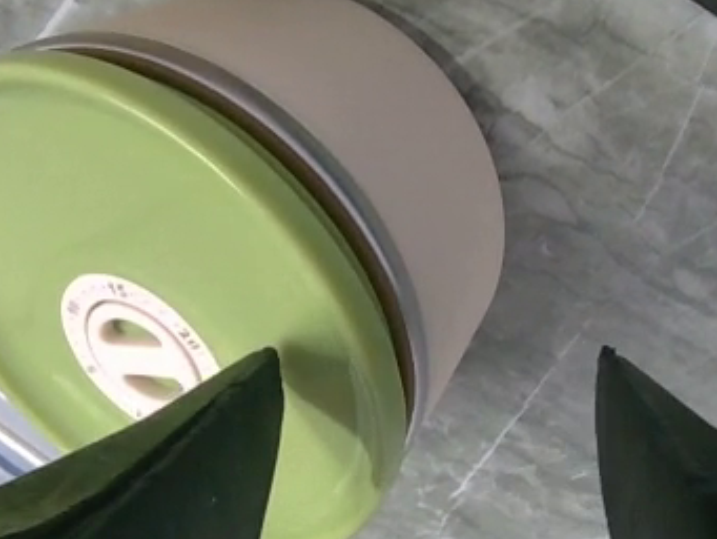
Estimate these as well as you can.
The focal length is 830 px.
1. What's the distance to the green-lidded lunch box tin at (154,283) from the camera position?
16.6 centimeters
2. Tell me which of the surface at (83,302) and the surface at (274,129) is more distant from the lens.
the surface at (83,302)
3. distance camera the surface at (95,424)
20.1 centimeters
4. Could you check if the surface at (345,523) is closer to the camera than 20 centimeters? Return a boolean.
true
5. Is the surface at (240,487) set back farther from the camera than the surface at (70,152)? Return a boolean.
false
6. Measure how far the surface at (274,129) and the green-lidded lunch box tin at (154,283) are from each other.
4.4 centimeters
